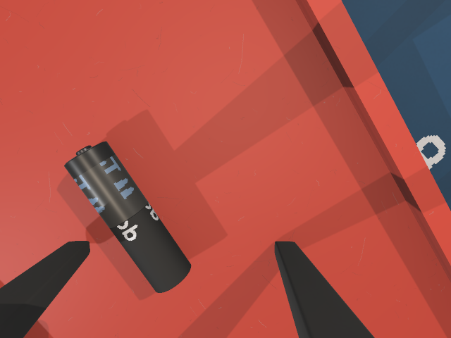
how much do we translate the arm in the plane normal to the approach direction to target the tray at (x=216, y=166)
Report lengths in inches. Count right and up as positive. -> [0, 1]
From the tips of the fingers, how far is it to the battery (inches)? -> 1
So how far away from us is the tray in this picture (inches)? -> 4
